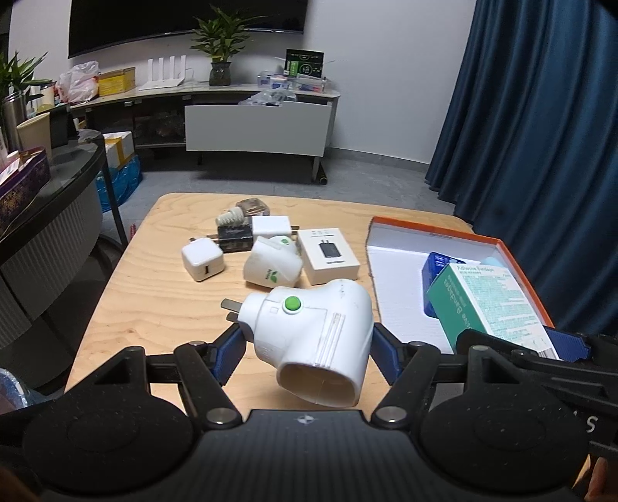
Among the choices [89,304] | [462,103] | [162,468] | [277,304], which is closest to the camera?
[162,468]

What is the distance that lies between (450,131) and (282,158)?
936mm

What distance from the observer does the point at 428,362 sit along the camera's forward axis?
85 millimetres

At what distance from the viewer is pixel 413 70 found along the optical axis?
123.1 centimetres

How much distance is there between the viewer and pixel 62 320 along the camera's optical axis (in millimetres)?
567

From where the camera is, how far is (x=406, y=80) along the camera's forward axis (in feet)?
4.19

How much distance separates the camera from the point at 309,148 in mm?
1123

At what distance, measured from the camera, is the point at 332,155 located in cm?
160.7

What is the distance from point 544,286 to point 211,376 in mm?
1109

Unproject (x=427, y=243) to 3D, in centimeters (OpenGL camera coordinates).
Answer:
(17.2, 2.9, -38.3)

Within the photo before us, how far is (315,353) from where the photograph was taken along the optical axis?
0.350 ft

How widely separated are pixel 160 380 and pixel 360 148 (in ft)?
5.59

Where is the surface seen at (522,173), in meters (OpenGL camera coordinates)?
(0.885, 0.367, -0.885)

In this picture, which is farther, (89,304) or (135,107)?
(135,107)

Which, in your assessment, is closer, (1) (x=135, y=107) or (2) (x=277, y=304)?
(2) (x=277, y=304)

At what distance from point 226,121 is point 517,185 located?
121.7cm

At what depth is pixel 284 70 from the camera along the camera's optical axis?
1.19m
